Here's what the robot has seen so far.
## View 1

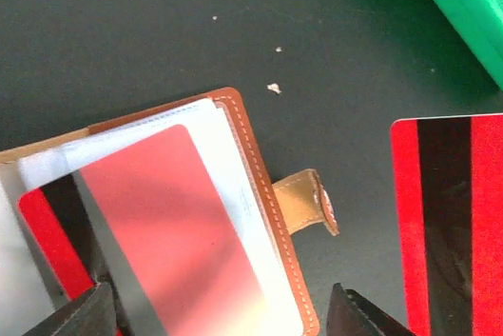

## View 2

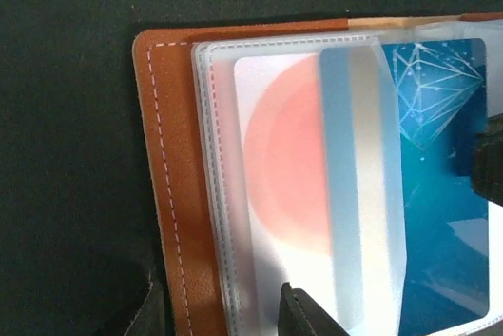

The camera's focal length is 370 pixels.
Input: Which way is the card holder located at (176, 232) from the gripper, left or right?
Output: left
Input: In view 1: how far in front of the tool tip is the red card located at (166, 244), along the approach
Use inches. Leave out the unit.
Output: 0.8
